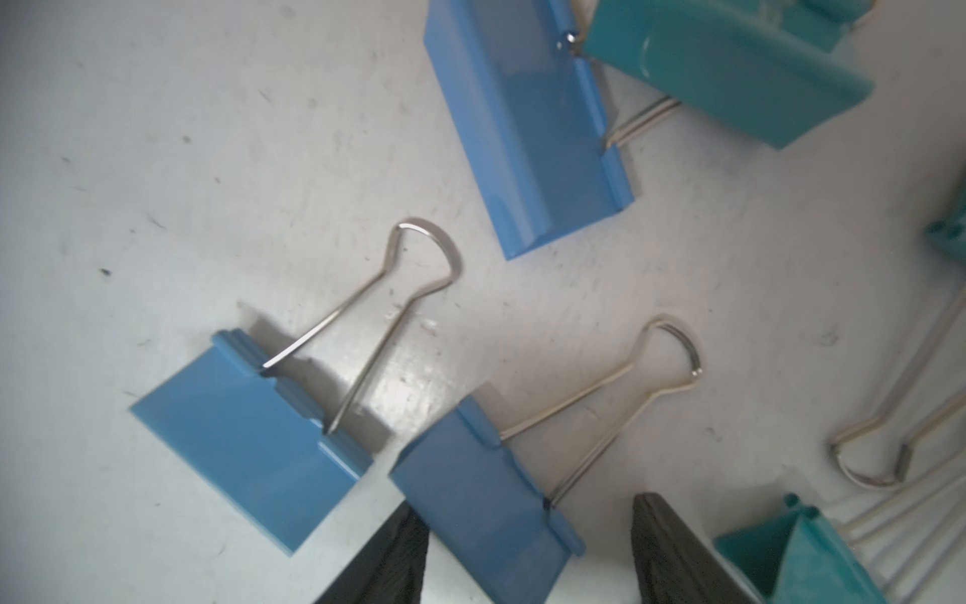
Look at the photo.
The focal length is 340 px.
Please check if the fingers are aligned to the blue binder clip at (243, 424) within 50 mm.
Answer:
No
